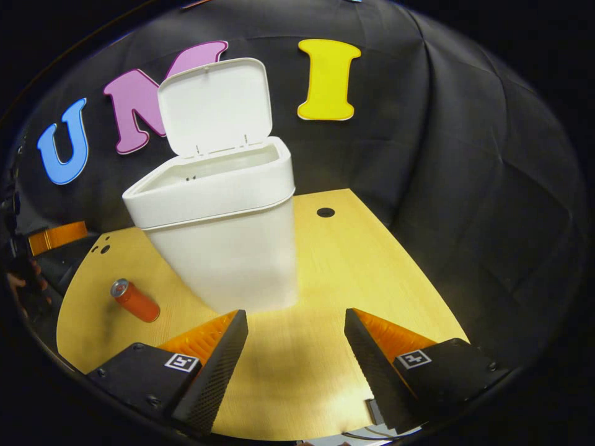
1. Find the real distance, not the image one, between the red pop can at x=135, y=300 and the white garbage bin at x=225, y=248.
That's roughly 10.3 in.
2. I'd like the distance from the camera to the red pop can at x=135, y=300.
About 10.0 in.
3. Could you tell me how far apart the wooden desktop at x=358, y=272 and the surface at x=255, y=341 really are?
Best guess: 10.2 in.
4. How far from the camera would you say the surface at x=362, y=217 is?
Its depth is about 22.8 in.
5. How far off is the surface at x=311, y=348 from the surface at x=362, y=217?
Approximately 17.2 in.
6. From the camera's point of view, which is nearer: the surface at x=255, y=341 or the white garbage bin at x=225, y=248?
That's the white garbage bin at x=225, y=248.
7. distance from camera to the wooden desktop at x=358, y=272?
About 15.8 in from the camera.
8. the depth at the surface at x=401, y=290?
It's about 13.5 in away.
